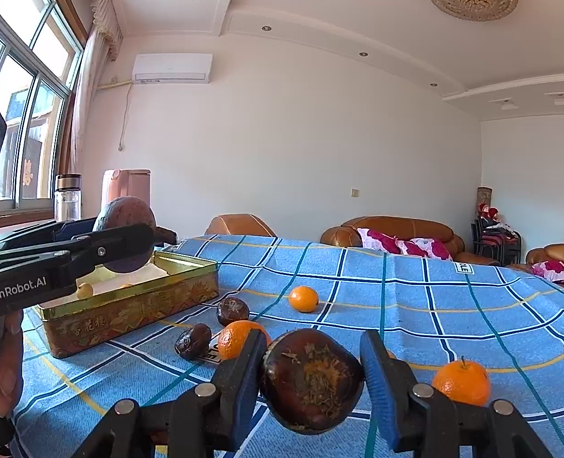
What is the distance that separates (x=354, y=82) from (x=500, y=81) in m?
2.033

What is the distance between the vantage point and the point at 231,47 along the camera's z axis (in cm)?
249.8

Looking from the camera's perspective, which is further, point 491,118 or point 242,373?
point 491,118

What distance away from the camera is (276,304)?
0.389 metres

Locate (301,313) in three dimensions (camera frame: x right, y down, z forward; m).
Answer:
(0.025, 0.111, 0.354)

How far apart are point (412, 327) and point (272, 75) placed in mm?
2975

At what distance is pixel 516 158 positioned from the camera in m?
3.054

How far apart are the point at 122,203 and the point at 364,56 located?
3.524m

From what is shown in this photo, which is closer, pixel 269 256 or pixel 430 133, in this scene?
pixel 269 256

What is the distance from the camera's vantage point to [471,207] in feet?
12.127

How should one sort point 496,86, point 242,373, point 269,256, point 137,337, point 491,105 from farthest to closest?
point 491,105, point 496,86, point 269,256, point 137,337, point 242,373

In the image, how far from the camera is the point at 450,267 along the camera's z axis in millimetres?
433

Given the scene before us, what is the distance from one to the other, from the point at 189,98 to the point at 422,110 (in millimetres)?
2967

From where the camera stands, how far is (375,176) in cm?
312.9

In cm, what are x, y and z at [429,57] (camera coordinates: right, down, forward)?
(168.2, -216.4, 258.3)

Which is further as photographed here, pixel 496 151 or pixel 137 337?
pixel 496 151

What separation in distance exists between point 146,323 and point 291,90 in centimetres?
294.8

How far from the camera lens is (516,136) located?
9.919ft

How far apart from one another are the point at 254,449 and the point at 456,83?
4.262 metres

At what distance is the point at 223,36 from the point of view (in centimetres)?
244.6

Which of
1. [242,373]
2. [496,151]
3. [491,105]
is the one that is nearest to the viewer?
[242,373]

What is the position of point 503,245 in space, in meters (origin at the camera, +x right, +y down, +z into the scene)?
(2.915, 0.124, 2.842)

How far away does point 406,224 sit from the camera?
3.000 metres
